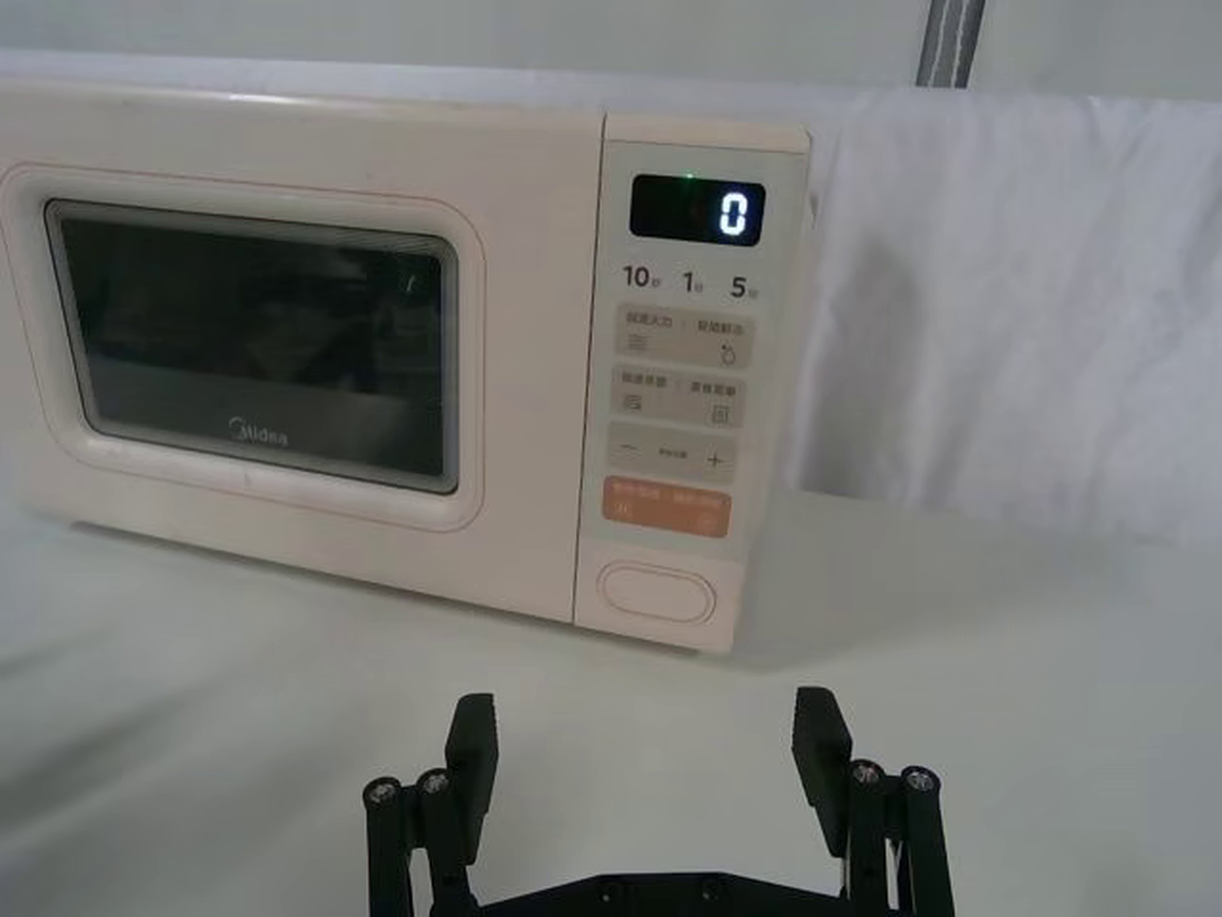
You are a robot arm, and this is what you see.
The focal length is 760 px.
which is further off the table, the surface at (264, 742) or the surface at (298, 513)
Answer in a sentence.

The one that's higher is the surface at (298, 513).

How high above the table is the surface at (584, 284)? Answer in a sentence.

The surface at (584, 284) is 18.5 cm above the table.

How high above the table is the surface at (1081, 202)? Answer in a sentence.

The surface at (1081, 202) is 22.8 cm above the table.

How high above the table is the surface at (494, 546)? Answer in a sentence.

The surface at (494, 546) is 4.9 cm above the table.

